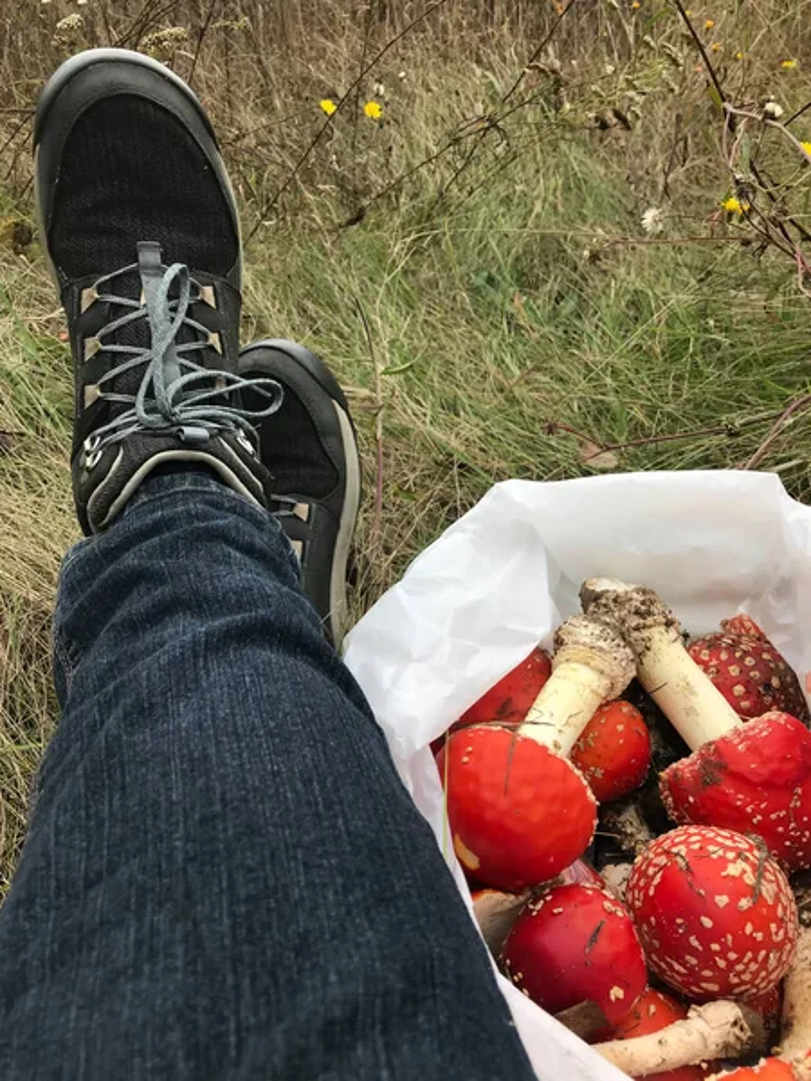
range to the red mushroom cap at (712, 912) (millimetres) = 569
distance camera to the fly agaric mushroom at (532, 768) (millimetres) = 594
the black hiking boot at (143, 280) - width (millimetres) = 97
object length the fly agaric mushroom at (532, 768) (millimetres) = 117
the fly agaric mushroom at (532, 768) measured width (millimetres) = 62
